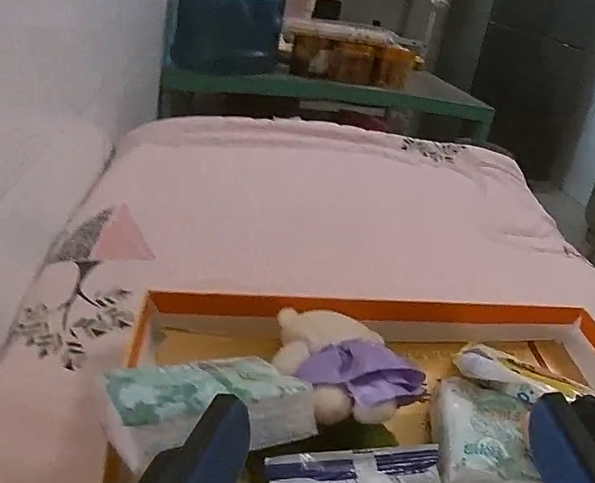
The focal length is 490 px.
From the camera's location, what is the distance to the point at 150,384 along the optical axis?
0.545 feet

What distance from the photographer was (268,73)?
1.124 meters

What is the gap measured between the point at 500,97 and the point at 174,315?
7.077 feet

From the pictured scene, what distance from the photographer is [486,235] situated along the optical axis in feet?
1.574

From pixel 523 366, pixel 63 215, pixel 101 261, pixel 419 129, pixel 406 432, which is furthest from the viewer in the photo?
pixel 419 129

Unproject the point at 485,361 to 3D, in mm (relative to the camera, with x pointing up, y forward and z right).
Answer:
(-63, 238, 97)

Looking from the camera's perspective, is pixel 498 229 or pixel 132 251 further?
pixel 498 229

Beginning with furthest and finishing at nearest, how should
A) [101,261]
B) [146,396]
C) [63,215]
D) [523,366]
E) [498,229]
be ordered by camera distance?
[498,229] → [63,215] → [101,261] → [523,366] → [146,396]

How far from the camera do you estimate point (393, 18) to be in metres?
2.259

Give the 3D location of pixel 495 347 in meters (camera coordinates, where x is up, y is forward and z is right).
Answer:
(-0.071, 0.306, 0.132)

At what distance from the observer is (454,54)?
2139mm

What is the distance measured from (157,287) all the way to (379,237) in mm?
205

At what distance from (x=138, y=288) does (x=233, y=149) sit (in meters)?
0.292

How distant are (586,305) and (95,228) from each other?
1.434ft

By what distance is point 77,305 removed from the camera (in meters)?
0.309

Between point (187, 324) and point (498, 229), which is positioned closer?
point (187, 324)

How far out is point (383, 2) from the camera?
2.207 m

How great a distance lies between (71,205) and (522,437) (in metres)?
0.441

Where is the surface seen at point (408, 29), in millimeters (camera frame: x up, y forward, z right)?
(1080, 2276, 516)

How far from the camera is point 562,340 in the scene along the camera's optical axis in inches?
12.46

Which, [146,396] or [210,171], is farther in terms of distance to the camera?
[210,171]

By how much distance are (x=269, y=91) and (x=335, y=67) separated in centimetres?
16.9

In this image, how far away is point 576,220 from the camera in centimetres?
202.2
